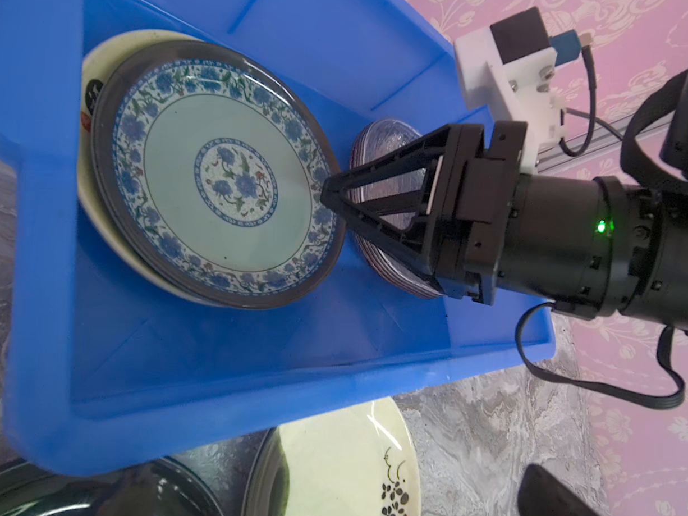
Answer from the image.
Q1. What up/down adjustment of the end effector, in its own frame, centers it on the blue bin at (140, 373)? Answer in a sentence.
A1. The up/down move of the end effector in its own frame that lines it up with the blue bin at (140, 373) is 3.8 centimetres down.

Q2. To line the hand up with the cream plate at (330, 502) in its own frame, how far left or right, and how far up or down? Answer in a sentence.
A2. The alignment correction needed for the cream plate at (330, 502) in the end effector's frame is 0.3 centimetres left and 15.2 centimetres down.

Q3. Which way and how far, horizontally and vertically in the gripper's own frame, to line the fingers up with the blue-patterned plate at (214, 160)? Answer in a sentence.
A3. The gripper should go 7.1 centimetres left and 4.2 centimetres up.

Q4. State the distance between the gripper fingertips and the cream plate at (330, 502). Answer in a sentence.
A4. The cream plate at (330, 502) is 18.0 centimetres away.

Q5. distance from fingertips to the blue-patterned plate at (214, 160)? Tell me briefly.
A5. 18.3 centimetres in a straight line.

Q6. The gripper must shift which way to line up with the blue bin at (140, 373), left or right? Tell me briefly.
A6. Left, no doubt.

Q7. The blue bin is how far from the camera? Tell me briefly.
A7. About 18.6 centimetres from the camera.

